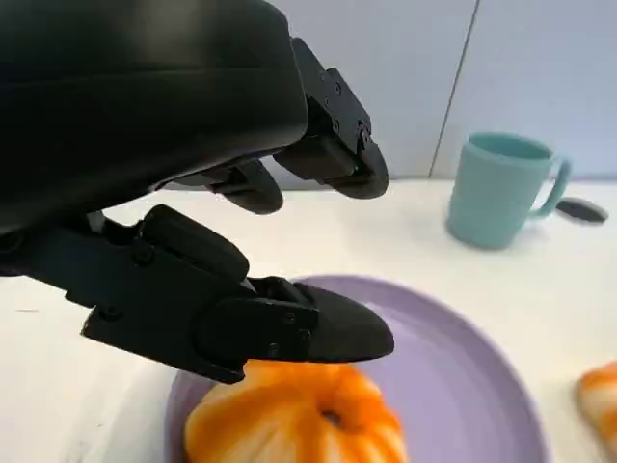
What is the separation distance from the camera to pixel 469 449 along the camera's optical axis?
0.202 meters

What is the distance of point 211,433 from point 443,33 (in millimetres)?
400

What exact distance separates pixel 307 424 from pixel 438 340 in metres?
0.120

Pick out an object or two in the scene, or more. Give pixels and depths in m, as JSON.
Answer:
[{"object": "plate", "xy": [472, 387], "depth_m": 0.228}, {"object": "mug", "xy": [501, 188], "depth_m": 0.318}, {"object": "bread", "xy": [300, 424], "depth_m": 0.174}]

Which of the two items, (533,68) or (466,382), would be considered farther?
(533,68)

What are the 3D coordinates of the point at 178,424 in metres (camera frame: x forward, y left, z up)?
(0.193, 0.069, -0.099)

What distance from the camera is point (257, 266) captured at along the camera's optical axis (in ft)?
1.075

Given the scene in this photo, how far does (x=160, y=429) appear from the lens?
20.7 cm

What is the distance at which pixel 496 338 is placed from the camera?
272mm

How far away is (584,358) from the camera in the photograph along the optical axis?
25.9 centimetres

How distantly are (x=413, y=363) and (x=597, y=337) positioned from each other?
14.7 cm

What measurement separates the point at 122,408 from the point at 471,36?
17.22 inches

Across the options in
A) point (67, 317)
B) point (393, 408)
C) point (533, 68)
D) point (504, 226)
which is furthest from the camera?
point (533, 68)

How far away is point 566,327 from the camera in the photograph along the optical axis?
28.3 cm

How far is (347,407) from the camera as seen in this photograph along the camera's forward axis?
0.202 meters

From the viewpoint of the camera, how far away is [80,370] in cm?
23.4

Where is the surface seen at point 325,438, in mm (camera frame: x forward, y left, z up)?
(169, -5, -92)

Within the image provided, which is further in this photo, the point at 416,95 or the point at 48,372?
the point at 416,95
